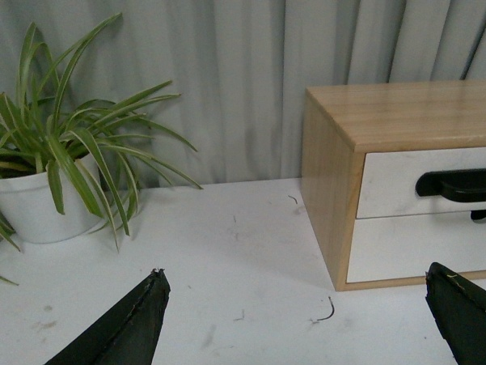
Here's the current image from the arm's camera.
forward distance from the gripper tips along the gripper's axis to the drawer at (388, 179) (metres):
0.22
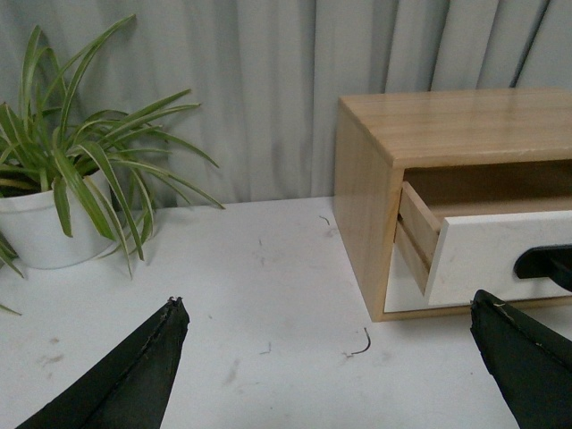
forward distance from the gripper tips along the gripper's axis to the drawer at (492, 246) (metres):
0.14
